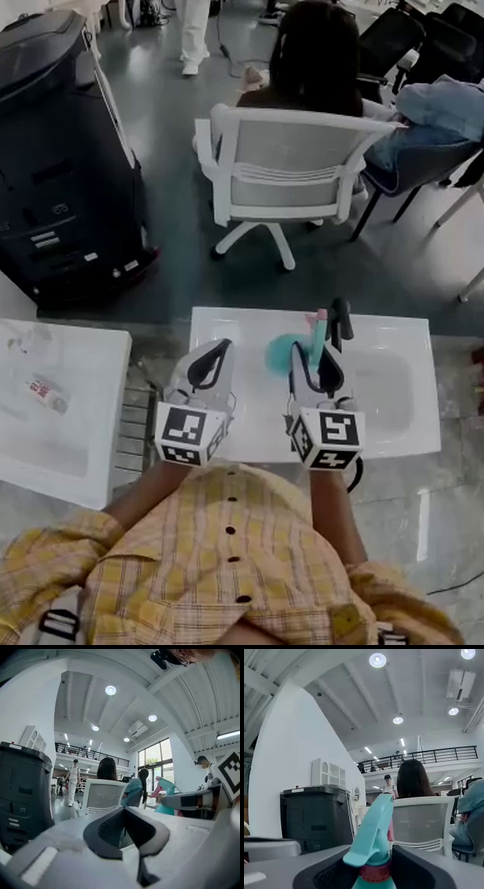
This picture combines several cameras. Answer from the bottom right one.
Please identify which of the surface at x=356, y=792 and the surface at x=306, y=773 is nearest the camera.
The surface at x=306, y=773
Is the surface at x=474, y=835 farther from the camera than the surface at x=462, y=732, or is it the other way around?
The surface at x=462, y=732
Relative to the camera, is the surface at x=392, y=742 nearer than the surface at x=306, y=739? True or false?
False
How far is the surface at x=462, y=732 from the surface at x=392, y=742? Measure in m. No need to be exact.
~3.9 meters
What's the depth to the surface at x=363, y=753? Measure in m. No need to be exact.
~6.9 meters
